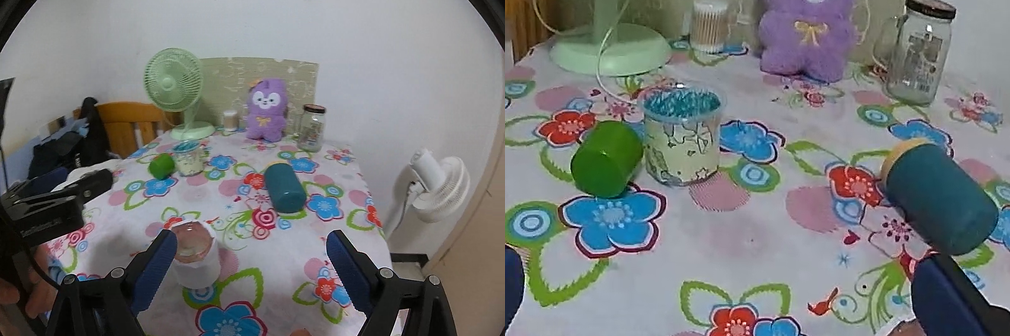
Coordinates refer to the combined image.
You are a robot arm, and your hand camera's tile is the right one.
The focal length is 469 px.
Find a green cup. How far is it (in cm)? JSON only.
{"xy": [605, 159], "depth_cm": 36.3}
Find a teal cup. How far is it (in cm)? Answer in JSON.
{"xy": [938, 197], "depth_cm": 34.9}
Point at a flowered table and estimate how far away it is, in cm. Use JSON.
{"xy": [634, 315], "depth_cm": 28.1}
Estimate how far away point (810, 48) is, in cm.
62.0
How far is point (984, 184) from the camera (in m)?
0.45
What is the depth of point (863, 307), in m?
0.30
